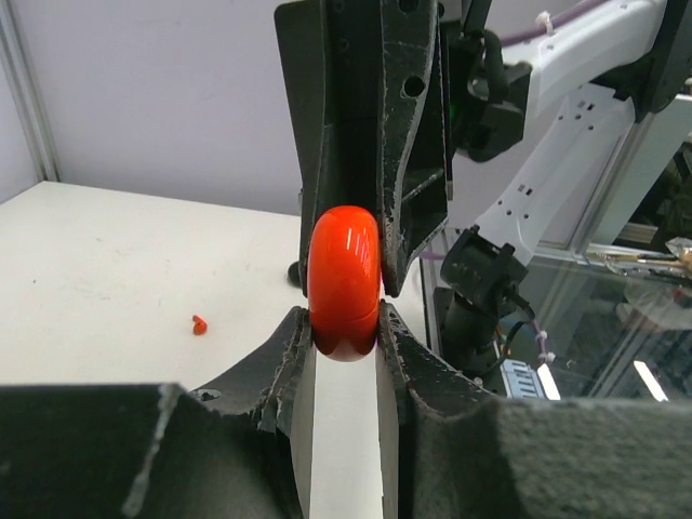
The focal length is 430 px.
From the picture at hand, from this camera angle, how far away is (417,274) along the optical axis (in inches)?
26.18

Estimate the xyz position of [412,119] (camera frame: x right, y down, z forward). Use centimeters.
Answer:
(2.4, -5.3, 15.5)

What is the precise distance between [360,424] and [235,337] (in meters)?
0.183

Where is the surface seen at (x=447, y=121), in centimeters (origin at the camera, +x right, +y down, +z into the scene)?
(4.5, -6.3, 18.8)

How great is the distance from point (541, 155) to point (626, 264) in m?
0.464

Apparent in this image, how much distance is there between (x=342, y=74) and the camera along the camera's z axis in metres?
0.176

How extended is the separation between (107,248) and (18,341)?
19.8cm

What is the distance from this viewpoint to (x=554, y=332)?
588 millimetres

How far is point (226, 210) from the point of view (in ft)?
2.522

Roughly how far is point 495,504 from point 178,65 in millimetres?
807

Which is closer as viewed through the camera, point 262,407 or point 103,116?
point 262,407

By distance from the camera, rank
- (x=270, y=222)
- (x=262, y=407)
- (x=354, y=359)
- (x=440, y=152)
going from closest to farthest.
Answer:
(x=262, y=407), (x=354, y=359), (x=440, y=152), (x=270, y=222)

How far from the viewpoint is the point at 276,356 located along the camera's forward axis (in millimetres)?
97

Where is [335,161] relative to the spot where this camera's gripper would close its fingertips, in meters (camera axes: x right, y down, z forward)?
(-0.004, -0.058, 0.018)

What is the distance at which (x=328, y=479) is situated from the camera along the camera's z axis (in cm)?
37.7

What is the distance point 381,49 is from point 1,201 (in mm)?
816

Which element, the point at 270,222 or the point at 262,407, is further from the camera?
the point at 270,222

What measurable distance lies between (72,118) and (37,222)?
0.221 metres

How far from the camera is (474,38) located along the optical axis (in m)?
0.261

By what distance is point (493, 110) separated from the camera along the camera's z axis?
28.5 cm

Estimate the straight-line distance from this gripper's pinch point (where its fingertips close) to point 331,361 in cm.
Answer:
35.8

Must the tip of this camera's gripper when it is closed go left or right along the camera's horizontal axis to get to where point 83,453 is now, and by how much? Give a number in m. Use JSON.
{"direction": "left", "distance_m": 0.020}

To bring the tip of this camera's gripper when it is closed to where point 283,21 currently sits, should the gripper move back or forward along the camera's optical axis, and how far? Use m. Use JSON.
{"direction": "forward", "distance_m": 0.023}

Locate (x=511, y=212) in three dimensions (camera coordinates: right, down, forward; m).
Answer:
(0.178, -0.055, 0.455)

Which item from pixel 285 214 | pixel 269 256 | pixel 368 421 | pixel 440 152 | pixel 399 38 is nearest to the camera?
pixel 399 38

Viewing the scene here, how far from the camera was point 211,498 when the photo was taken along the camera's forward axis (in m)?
0.045

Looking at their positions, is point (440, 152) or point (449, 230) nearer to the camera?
point (440, 152)
